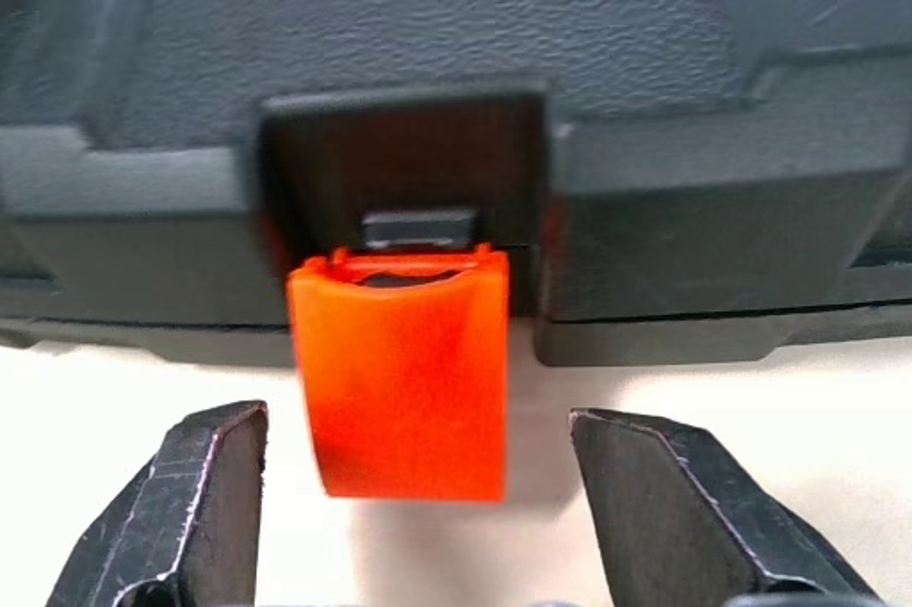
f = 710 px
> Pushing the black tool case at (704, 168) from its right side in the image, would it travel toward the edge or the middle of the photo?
The middle.
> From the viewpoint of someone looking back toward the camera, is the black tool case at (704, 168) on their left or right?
Left.
